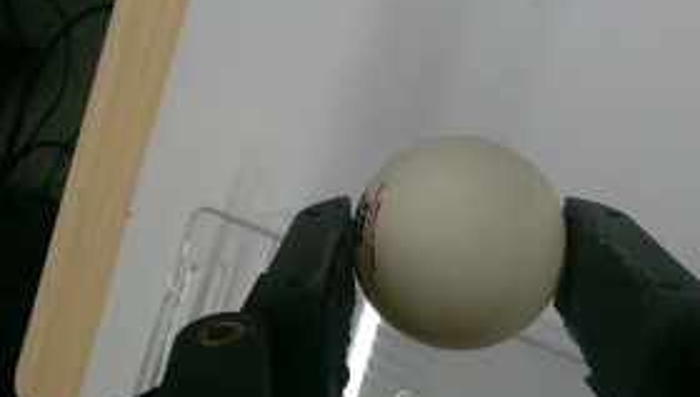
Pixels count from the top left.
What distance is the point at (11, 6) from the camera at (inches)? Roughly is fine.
Roughly 62 in
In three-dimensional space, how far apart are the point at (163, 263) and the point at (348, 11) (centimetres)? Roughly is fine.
Roughly 22 cm
